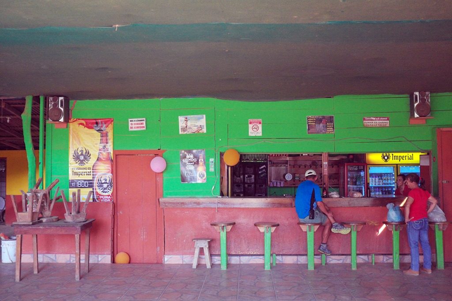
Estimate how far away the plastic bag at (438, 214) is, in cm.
673.0
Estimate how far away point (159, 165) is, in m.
7.391
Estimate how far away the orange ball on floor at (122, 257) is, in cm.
744.1
